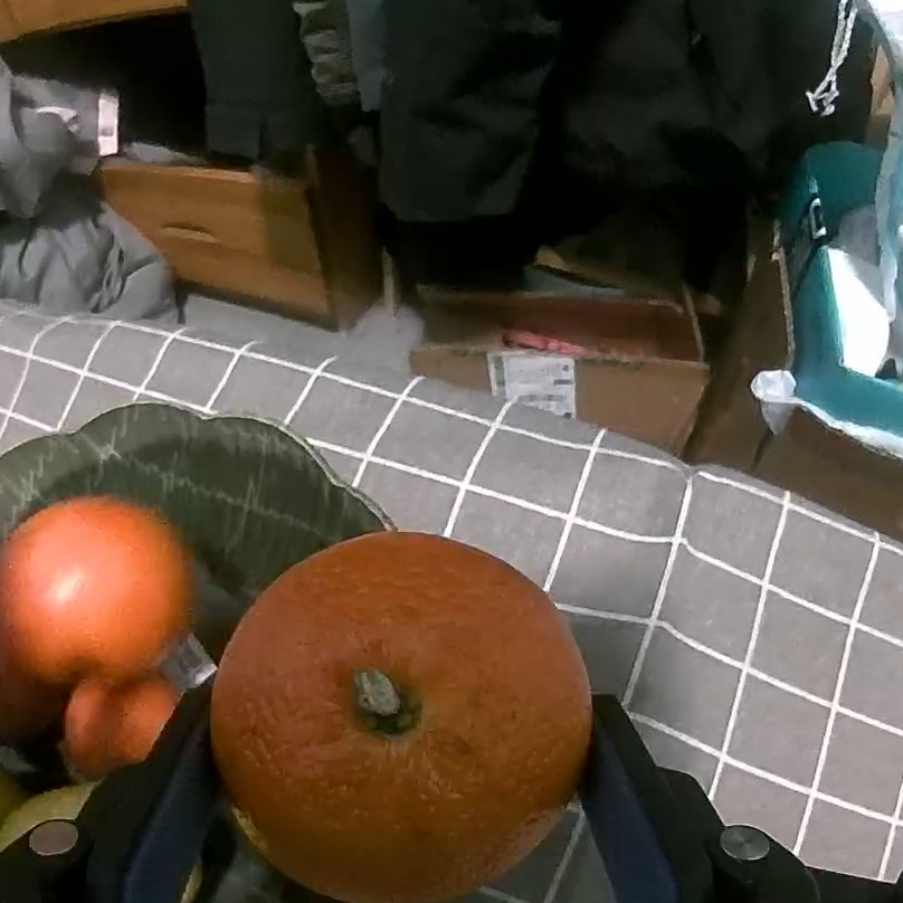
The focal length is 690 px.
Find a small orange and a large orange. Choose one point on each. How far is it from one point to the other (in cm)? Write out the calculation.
Small orange: at (89, 579), depth ≈ 19.1 cm
Large orange: at (400, 705), depth ≈ 8.8 cm
Gap in the image plane ≈ 9.2 cm
Depth gap = 19.1 - 8.8 = 10.3 cm
Distance = sqrt(gap in the image plane^2 + depth gap^2) = sqrt(9.2^2 + 10.3^2) = 13.8 cm
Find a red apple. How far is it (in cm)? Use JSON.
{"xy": [21, 705], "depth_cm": 20.7}
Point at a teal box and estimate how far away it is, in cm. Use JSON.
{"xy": [834, 180], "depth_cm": 38.8}
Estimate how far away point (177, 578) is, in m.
0.208
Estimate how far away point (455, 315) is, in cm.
69.3
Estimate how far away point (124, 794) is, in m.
0.081
